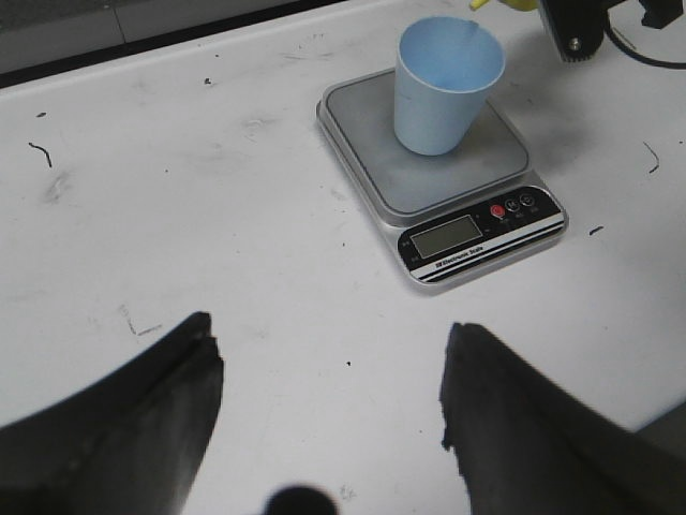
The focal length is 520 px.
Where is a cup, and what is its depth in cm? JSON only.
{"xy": [451, 59], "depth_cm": 39.9}
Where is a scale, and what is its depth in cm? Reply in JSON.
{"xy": [461, 214], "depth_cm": 41.7}
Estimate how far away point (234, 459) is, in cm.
33.5
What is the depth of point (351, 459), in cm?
34.0
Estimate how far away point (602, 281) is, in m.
0.420
